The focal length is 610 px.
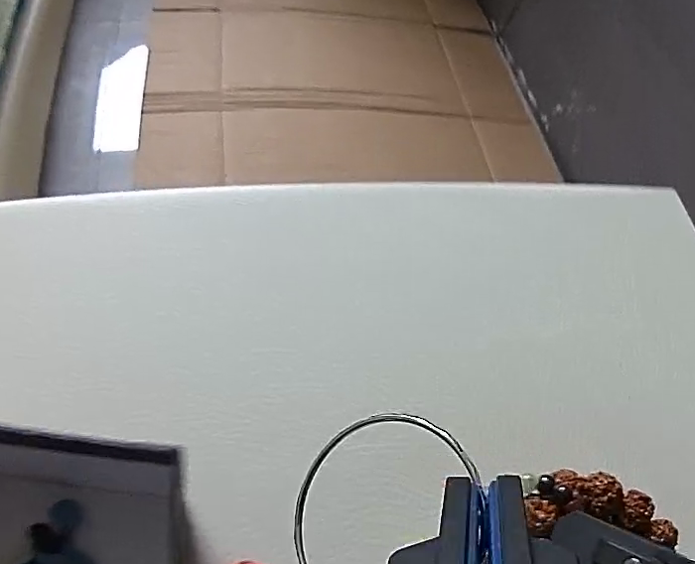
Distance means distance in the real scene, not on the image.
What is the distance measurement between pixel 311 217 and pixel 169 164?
0.617 m

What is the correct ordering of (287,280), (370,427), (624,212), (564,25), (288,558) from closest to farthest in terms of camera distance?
(288,558), (370,427), (287,280), (624,212), (564,25)

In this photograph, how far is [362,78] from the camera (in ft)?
3.301

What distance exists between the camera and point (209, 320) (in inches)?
9.26

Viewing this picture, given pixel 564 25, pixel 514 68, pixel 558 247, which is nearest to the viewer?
pixel 558 247

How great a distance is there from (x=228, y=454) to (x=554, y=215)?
20.3cm

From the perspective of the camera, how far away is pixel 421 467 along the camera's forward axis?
223mm

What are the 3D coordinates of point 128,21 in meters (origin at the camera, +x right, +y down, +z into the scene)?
(-0.403, -0.455, 0.964)

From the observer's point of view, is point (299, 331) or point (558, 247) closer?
point (299, 331)

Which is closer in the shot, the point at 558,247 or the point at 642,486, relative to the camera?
the point at 642,486

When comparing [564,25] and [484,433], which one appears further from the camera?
[564,25]

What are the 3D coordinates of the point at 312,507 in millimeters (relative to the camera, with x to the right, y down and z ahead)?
(-15, 79, 206)

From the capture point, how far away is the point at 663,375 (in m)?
0.268

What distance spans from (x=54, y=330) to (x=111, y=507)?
0.239 feet

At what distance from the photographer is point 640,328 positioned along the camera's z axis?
0.920 feet

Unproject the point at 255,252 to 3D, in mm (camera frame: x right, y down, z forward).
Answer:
(-39, -12, 256)

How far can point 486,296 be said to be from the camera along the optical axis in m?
0.270

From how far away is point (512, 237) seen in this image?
29.2 cm

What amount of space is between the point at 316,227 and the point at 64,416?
13.2 centimetres

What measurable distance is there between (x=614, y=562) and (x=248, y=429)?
0.436 feet

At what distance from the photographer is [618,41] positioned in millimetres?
833

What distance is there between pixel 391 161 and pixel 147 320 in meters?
0.728

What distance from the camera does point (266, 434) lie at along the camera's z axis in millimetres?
217
